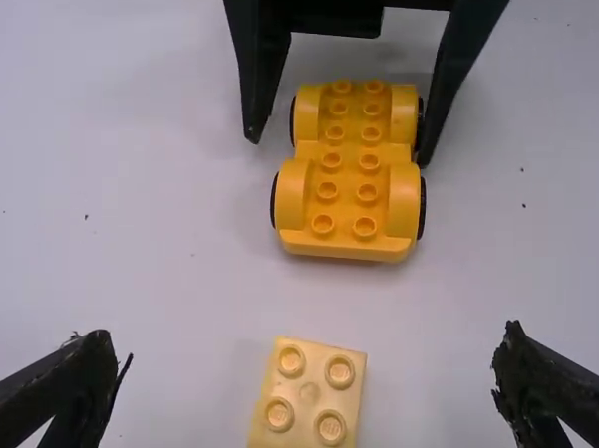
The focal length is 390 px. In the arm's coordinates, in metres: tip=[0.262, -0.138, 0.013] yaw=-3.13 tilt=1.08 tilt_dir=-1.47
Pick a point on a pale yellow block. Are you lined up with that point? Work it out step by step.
Pale yellow block: pixel (308, 393)
Where the gripper would land if lowered vertically: (322, 384)
Error right in the image ≈ -0.004 m
Error up in the image ≈ -0.003 m
Image right, in the arm's axes = (cos(yaw), sin(yaw)) = (cos(-3.13), sin(-3.13)) = (-1.000, -0.012)
Image up, in the arm's axes = (-sin(yaw), cos(yaw)) = (0.012, -1.000)
Move = error right · image right + error up · image up = -0.004 · (-1.000, -0.012) + (-0.003) · (0.012, -1.000) = (0.004, 0.003) m
Target = tip + move = (0.262, -0.138) + (0.004, 0.003) = (0.266, -0.135) m
Length of the move = √(0.004² + 0.003²) = 0.005 m
Lined up (within 0.02 m)? 0.005 < 0.02, so yes
